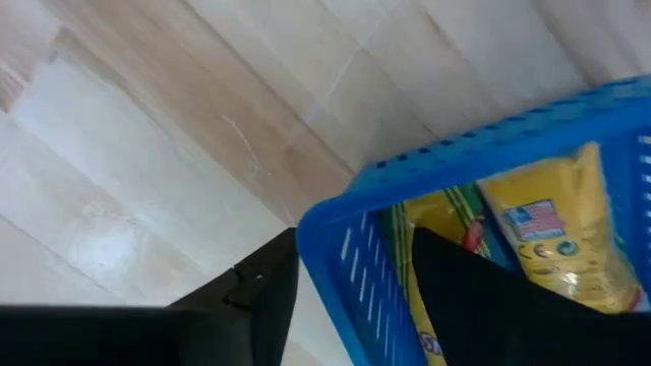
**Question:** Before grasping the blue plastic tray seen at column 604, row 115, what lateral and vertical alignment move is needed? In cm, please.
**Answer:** Move 3.6 cm to the right and 4.7 cm up to align with the blue plastic tray seen at column 604, row 115.

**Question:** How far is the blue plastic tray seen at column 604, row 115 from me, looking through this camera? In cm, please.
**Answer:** Looks like 5.4 cm.

